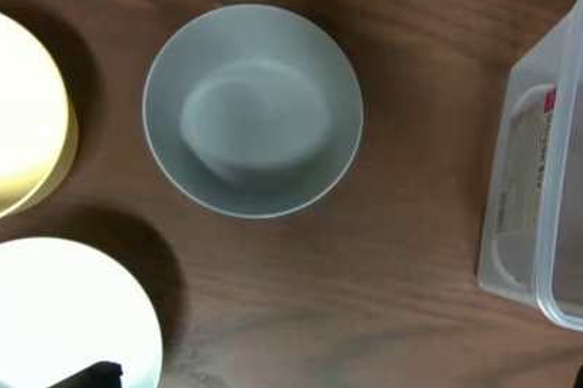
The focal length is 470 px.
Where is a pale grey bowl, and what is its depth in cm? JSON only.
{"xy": [253, 98], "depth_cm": 30.1}
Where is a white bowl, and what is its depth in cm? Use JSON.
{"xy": [36, 311], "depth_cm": 27.3}
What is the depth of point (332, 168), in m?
0.27
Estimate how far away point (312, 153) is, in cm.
30.2
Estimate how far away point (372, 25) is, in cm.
31.9
